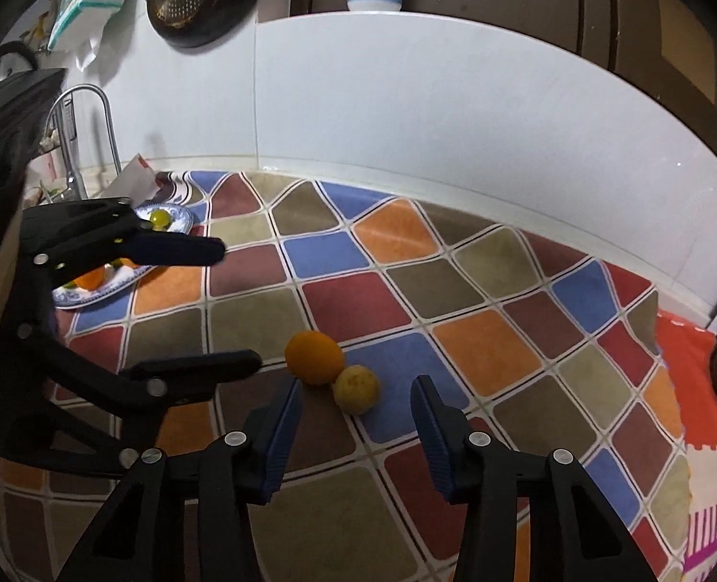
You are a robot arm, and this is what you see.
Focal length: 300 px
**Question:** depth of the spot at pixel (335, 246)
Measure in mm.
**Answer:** about 289 millimeters

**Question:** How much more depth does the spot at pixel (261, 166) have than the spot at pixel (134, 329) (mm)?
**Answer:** about 160 millimeters

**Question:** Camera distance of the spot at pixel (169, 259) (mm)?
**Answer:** about 129 millimeters

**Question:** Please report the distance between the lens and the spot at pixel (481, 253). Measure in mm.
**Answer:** about 270 millimeters

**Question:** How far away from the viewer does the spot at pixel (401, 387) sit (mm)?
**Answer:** about 173 millimeters

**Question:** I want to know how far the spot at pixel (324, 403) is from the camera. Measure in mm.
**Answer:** about 162 millimeters

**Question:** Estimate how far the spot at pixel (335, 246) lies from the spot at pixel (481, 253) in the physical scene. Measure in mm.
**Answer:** about 143 millimeters

